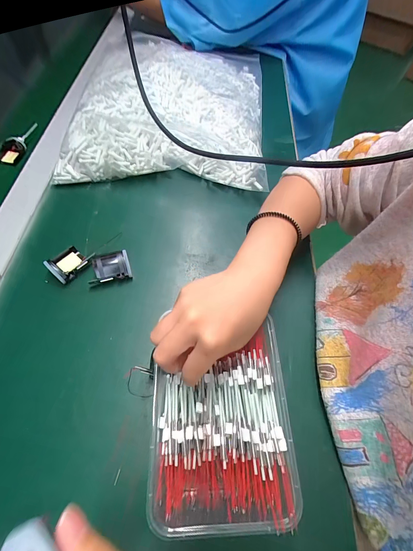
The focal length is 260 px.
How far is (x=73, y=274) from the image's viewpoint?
32.0cm

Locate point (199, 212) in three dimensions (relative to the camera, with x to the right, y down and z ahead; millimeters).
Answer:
(-11, -94, 388)

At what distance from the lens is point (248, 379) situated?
0.232 m

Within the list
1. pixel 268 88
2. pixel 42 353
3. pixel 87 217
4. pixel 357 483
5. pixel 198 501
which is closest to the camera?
pixel 198 501

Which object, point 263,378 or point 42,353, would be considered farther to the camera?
point 42,353

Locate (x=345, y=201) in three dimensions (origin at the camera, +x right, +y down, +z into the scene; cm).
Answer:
(14.8, -7.8, 27.4)

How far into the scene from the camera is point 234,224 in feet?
1.237

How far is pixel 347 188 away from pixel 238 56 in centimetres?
56.2

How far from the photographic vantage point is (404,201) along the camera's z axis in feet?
0.728

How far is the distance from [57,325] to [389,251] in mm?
357

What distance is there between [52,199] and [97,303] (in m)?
0.185

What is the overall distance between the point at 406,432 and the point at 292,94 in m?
0.763

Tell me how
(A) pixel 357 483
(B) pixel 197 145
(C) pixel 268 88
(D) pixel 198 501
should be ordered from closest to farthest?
1. (D) pixel 198 501
2. (A) pixel 357 483
3. (B) pixel 197 145
4. (C) pixel 268 88

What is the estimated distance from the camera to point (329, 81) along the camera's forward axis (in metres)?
0.691

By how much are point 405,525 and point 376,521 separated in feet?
0.084

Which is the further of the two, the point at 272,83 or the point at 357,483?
the point at 272,83

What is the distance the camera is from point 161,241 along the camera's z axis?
361mm

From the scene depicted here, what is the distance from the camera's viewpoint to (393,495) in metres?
0.208

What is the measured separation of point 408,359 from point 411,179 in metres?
0.150

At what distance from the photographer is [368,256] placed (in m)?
0.267

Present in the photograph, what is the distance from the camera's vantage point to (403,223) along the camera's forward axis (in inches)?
9.03

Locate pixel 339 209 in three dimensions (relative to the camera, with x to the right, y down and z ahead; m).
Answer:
(0.145, -0.072, 0.281)

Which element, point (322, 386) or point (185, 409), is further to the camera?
point (322, 386)
